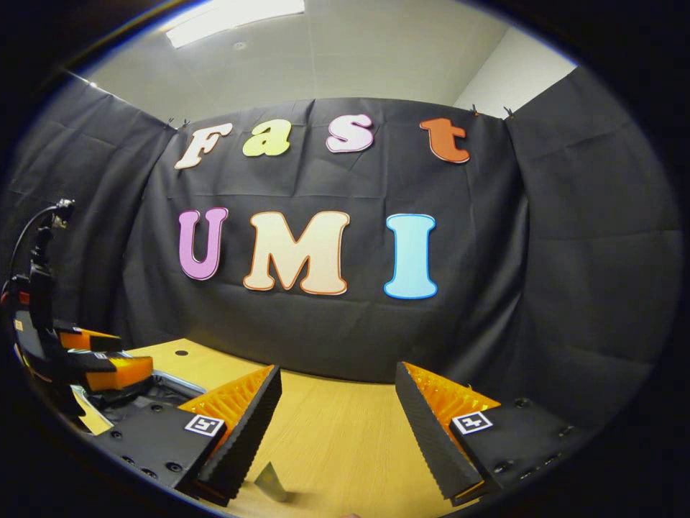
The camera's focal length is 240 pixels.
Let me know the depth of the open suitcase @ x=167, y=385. 15.0 in
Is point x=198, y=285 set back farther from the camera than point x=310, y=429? yes
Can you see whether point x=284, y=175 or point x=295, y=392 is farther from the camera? point x=284, y=175
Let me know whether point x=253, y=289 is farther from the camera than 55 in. no
